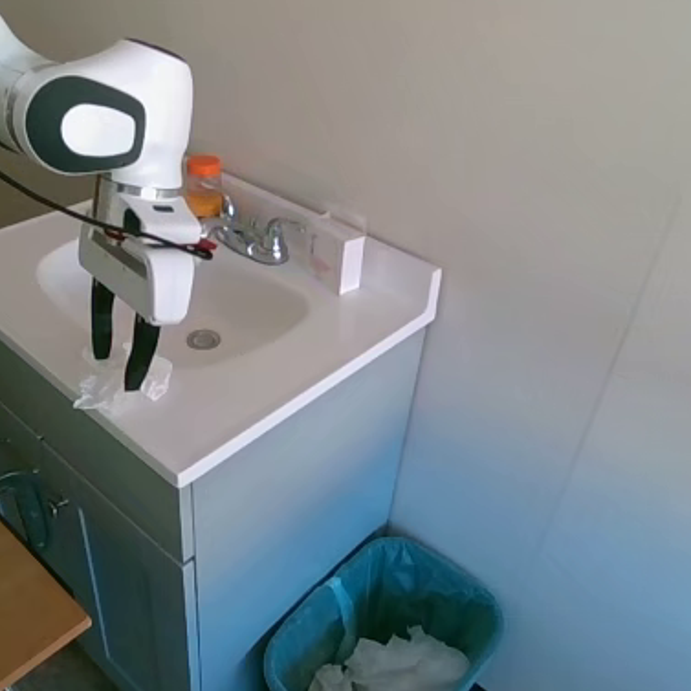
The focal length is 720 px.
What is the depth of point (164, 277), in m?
0.696
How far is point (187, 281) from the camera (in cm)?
71.4
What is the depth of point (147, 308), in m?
0.714
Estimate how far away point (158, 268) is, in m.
0.691
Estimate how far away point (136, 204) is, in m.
0.704
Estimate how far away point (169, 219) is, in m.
0.701
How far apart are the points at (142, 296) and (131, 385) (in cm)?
11.3
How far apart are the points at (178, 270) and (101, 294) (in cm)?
15.4
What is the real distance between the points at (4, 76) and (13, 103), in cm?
5.0
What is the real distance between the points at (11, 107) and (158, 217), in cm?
16.1
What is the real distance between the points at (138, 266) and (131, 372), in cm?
11.8
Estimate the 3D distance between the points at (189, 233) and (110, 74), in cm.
16.0
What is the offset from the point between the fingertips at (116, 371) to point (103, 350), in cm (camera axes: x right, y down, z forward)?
-2.1, -2.3, 2.6
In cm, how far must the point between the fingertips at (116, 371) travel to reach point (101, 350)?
4.1
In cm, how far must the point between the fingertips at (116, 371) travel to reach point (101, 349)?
4.1
